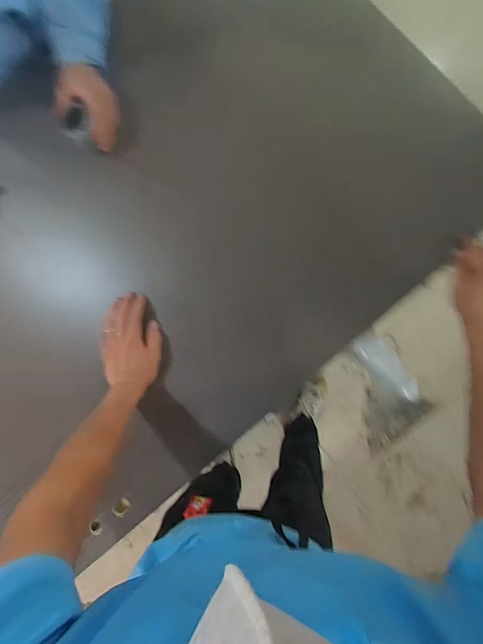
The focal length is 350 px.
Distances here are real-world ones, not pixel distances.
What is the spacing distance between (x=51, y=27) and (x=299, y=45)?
434 millimetres

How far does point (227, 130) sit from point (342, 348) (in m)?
0.525

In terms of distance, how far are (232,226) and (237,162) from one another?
0.135 m

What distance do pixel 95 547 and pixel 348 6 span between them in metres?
1.047

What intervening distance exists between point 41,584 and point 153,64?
865 millimetres

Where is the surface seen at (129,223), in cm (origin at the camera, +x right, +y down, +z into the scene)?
(-26.6, -23.4, 82.6)

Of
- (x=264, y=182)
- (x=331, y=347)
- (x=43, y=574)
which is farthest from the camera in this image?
(x=264, y=182)

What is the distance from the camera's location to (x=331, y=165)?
658 mm

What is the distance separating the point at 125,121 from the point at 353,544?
1.472m

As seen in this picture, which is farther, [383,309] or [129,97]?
[129,97]

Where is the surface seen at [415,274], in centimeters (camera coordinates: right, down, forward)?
(28.5, -7.9, 57.2)

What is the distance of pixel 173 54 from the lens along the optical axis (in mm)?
715

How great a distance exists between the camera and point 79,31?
23.73 inches

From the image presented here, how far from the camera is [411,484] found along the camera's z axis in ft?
4.243

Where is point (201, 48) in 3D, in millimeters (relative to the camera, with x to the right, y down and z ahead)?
(-81, -557, 709)

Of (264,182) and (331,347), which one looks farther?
(264,182)

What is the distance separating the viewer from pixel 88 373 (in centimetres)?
83.0

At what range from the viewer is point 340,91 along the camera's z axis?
628 millimetres

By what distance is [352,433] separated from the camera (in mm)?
1363

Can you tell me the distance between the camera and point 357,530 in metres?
1.266

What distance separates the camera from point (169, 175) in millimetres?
806

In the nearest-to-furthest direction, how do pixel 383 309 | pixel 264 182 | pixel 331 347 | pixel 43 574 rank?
1. pixel 43 574
2. pixel 383 309
3. pixel 331 347
4. pixel 264 182

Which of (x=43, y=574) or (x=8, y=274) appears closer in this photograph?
(x=43, y=574)
